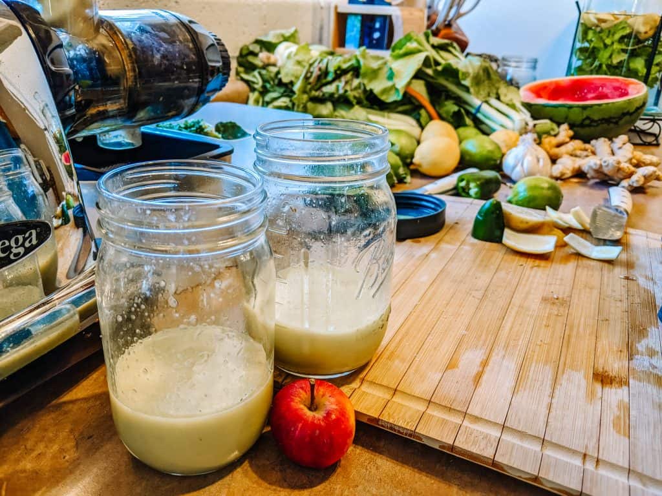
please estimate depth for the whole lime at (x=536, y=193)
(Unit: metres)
Close to 0.782 m.

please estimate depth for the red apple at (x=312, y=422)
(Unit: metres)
Close to 0.447 m.

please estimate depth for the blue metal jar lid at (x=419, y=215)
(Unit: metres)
Close to 0.736 m.

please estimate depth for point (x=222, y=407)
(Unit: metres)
Close to 0.437 m.

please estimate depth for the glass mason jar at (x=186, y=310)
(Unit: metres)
Close to 0.453 m.

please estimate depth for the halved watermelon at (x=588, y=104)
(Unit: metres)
Close to 1.027 m.

